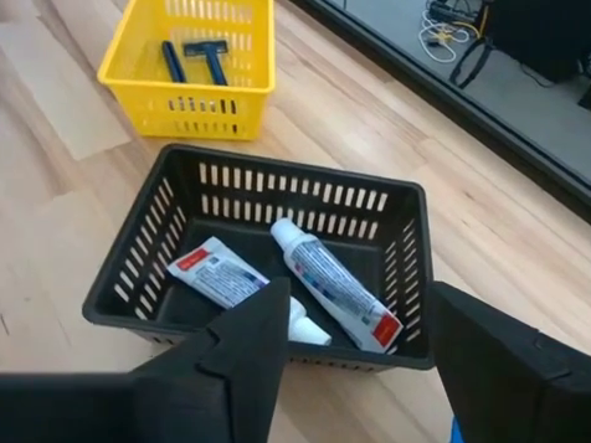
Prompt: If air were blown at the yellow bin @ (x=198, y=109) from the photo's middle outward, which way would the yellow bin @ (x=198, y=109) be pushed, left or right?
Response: left

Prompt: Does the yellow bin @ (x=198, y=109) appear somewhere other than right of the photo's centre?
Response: yes

